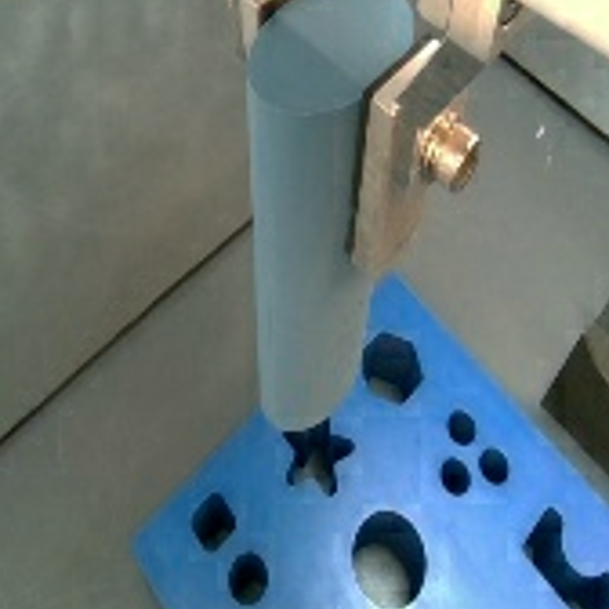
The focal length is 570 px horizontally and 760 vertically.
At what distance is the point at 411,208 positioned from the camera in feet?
0.450

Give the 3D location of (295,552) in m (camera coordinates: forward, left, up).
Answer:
(0.332, 0.005, -0.109)

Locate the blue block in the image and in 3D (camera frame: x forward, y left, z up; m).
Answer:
(422, 563), at (0.341, -0.071, -0.117)

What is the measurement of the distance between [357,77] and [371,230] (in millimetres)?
26

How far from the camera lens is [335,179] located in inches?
4.97

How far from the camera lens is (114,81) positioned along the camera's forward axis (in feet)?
1.378

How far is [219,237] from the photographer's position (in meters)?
0.486

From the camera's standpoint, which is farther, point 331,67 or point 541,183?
point 541,183

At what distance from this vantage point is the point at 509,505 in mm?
348

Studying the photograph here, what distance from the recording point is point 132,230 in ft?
1.447

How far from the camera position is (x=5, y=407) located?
402 millimetres

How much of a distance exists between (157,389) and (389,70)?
0.347 meters

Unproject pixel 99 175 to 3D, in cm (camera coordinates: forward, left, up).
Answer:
(42.2, 15.3, 7.2)

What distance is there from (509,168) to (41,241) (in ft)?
1.353

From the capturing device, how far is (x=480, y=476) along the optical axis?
35.5cm

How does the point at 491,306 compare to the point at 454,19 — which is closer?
the point at 454,19

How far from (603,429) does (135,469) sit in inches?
12.95

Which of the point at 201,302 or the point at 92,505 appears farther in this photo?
the point at 201,302
